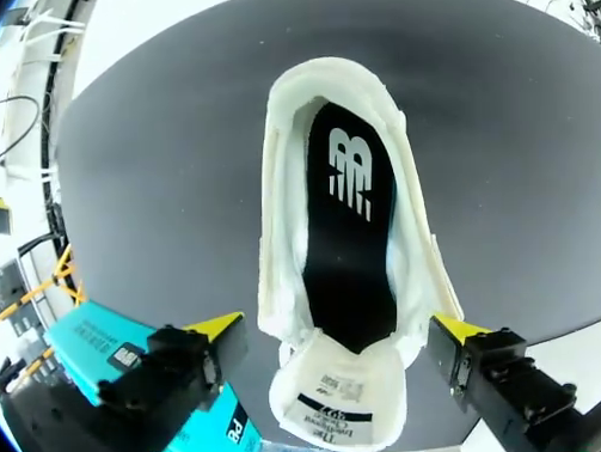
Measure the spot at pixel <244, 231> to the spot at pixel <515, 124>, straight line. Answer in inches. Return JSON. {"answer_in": 10.6}
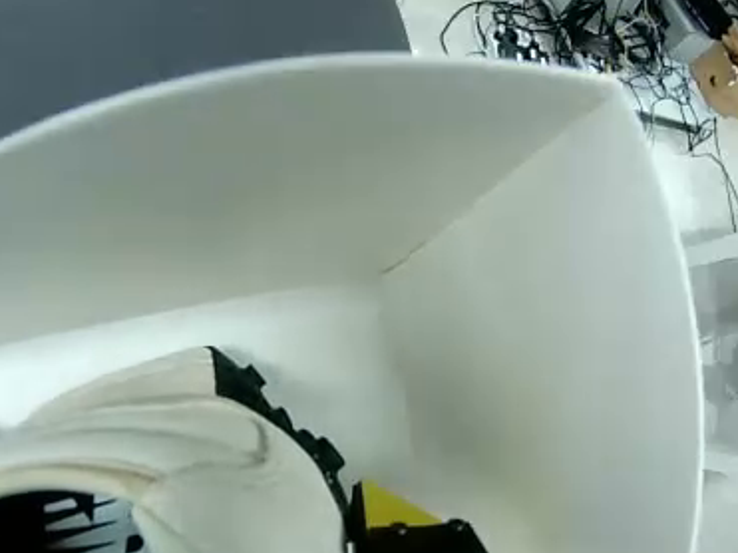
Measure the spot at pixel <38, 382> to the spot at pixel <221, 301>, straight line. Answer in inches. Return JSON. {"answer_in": 4.1}
